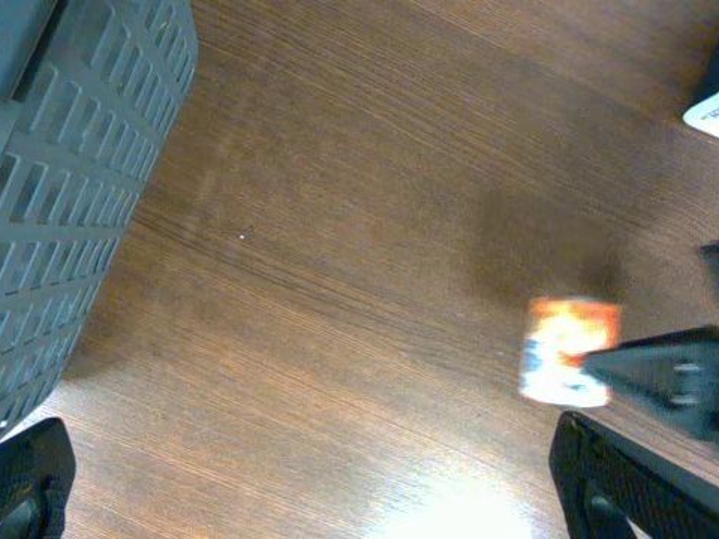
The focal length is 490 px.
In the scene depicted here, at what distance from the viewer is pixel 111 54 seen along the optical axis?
22.3 cm

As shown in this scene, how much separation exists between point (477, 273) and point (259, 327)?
195mm

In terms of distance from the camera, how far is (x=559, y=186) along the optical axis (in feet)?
1.451

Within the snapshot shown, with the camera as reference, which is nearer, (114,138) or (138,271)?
(114,138)

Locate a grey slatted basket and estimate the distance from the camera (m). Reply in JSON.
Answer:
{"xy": [2, 225], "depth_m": 0.188}

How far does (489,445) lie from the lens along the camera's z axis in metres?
0.441

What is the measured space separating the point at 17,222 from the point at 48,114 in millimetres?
50

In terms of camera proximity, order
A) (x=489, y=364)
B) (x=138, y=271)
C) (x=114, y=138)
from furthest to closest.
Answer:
1. (x=489, y=364)
2. (x=138, y=271)
3. (x=114, y=138)

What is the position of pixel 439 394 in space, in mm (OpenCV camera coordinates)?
(70, 110, 434)

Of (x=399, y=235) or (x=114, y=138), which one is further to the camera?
(x=399, y=235)

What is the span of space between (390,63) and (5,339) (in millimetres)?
353

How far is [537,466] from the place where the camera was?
447mm

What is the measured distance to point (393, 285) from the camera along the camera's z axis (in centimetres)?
42.7

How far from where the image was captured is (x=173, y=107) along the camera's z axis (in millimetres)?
372

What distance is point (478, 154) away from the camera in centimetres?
43.3

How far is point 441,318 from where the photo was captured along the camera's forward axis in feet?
1.420

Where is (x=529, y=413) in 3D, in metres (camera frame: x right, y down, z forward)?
(0.150, 0.128, 0.444)

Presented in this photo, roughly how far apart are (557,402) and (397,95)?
0.283 meters
